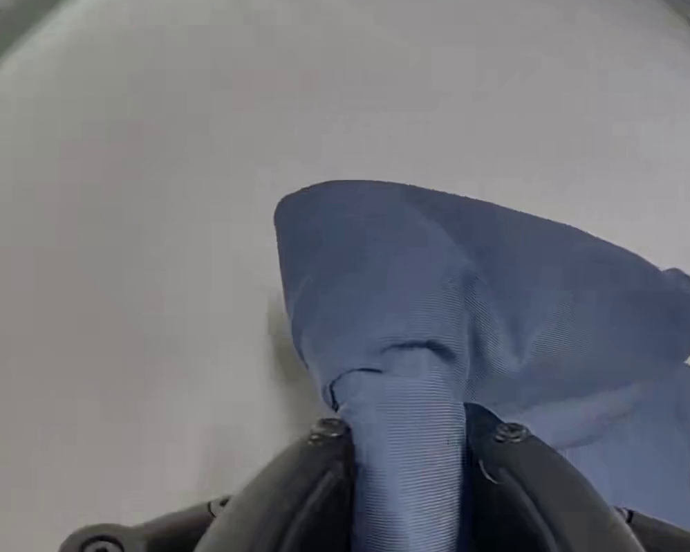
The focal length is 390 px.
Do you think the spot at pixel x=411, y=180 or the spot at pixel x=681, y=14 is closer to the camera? the spot at pixel x=411, y=180
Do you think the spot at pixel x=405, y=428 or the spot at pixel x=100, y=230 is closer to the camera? the spot at pixel x=405, y=428
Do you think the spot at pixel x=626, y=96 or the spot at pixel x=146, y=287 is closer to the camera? the spot at pixel x=146, y=287
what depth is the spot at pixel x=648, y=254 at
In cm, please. around 22.7 centimetres
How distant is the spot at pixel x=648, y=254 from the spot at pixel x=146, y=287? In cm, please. around 32.6 centimetres
